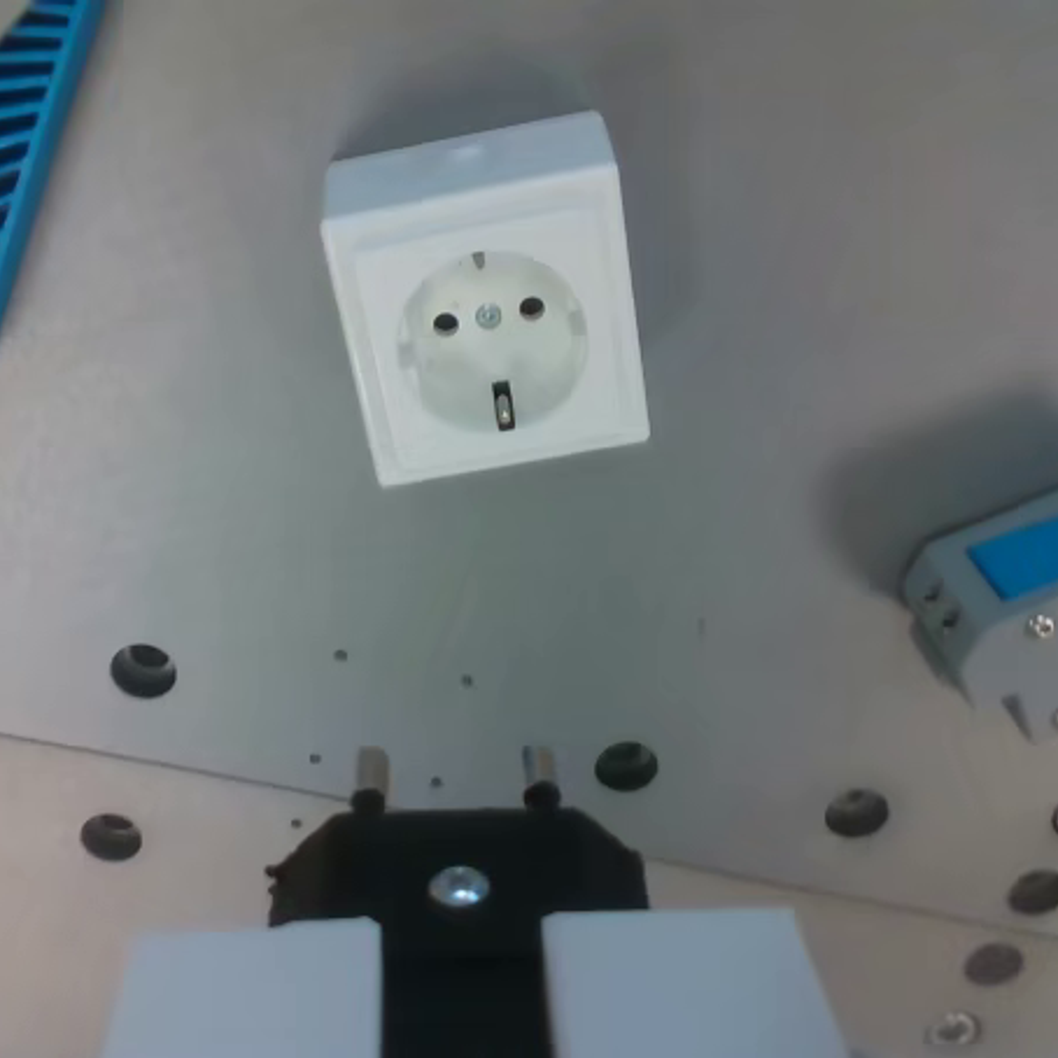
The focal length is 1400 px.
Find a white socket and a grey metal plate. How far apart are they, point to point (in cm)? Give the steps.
White socket: pixel (476, 245), depth ≈ 28.5 cm
Grey metal plate: pixel (896, 203), depth ≈ 32.8 cm
Gap across the image ≈ 10.1 cm
Depth gap = 32.8 - 28.5 = 4.3 cm
Straight-line distance = √(gap across the image² + depth gap²) = √(10.1² + 4.3²) = 11.0 cm
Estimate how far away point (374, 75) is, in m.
0.317
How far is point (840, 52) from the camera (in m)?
0.313
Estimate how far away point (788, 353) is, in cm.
34.5
